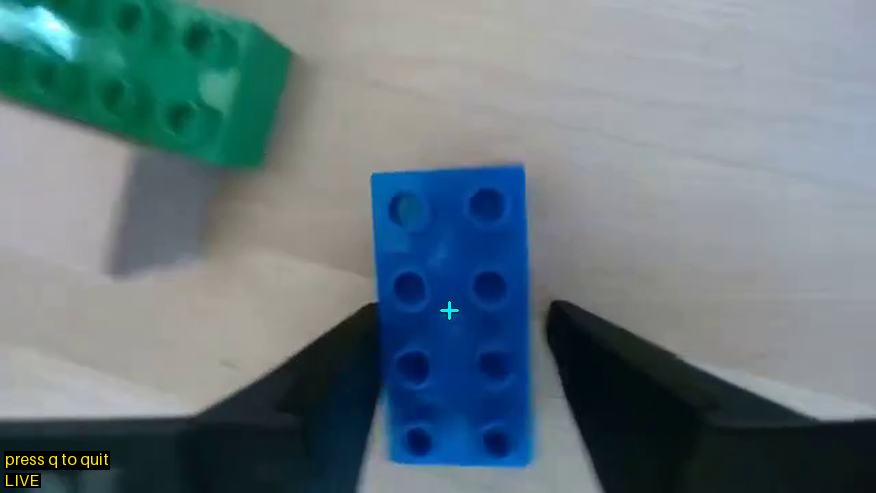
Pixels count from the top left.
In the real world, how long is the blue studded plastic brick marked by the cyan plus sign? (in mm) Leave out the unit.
63
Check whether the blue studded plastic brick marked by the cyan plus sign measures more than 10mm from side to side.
yes
